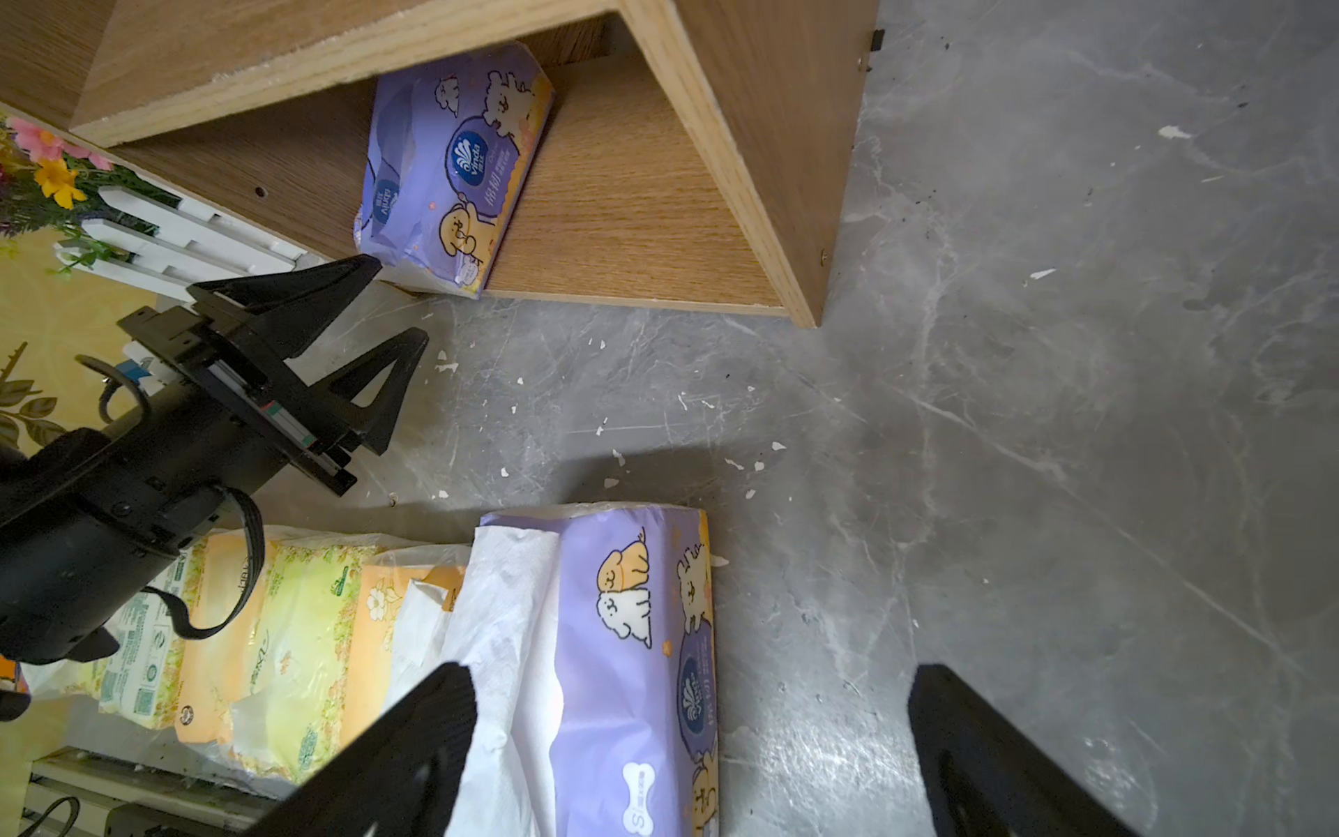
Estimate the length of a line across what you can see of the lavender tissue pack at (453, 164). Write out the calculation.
Actual span ≈ 9.1 cm
Opposite edges: (368, 151), (525, 176)
Apparent span = √((525 - 368)² + (176 - 151)²) = 159 px
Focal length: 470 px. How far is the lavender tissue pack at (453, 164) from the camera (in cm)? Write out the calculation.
Distance from the camera = focal length · actual span / apparent span = 470 · 9.1 / 159 = 26.9 cm
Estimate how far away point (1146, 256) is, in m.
0.18
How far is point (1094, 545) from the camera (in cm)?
17.6
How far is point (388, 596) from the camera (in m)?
0.24
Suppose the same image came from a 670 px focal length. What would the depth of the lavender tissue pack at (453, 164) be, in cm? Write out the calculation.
Distance from the camera = focal length · actual span / apparent span = 670 · 9.1 / 159 = 38.3 cm
